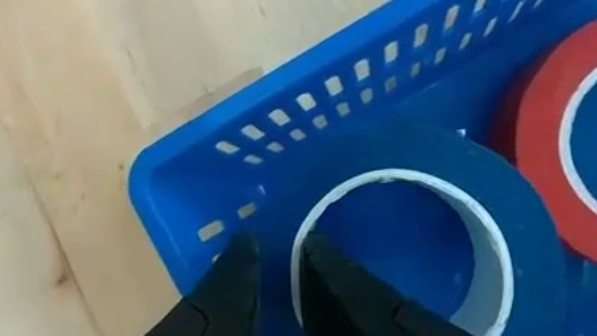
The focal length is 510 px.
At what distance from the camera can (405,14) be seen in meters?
0.098

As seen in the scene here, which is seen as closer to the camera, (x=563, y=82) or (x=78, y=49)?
(x=563, y=82)

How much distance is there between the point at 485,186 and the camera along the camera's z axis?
0.114 metres

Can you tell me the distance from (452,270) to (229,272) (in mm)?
83

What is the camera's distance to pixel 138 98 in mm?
164

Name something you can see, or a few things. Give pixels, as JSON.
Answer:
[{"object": "blue basket", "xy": [209, 185]}]

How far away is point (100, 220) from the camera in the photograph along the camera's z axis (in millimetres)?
166

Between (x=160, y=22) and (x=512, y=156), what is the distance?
110 millimetres

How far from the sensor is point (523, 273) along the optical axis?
0.111 metres

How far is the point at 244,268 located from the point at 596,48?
0.096 m

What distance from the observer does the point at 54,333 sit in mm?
169

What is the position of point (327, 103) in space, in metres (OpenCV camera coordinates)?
(0.007, -0.016, 0.127)

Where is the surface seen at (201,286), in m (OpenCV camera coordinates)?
(-0.015, 0.018, 0.078)

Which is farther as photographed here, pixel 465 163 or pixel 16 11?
pixel 16 11

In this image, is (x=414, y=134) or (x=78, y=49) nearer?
(x=414, y=134)

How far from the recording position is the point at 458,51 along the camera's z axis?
0.459 ft

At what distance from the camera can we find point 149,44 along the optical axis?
0.163 m

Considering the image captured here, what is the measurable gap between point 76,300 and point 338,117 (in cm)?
10.8
